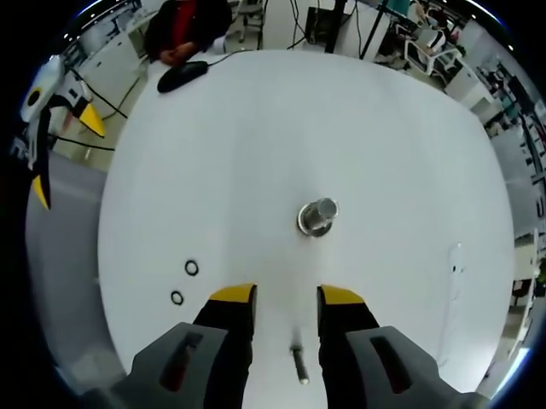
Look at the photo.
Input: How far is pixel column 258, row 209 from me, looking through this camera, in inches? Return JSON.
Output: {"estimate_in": 7.8}
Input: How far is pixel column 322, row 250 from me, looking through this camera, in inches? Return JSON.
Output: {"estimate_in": 7.4}
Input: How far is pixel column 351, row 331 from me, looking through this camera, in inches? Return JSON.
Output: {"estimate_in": 2.4}
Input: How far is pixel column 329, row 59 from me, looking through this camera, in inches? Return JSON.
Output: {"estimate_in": 11.1}
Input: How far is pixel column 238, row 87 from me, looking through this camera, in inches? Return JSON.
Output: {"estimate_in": 9.7}
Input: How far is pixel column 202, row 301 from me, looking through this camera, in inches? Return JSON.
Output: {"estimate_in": 6.7}
